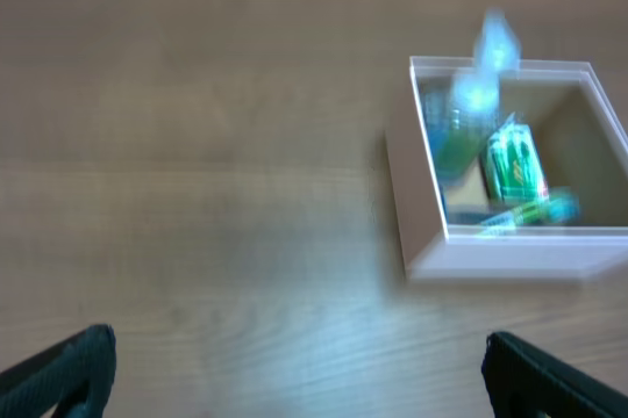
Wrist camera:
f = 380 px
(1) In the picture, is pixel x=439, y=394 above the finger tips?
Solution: No.
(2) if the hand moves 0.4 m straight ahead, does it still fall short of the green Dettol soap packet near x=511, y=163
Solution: No.
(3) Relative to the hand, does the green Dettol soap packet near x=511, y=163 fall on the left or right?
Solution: Right.
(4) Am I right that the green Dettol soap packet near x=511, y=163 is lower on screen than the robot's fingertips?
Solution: No.
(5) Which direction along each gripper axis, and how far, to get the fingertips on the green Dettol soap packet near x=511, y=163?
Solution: 0.229 m to the right; 0.062 m down; 0.321 m forward.
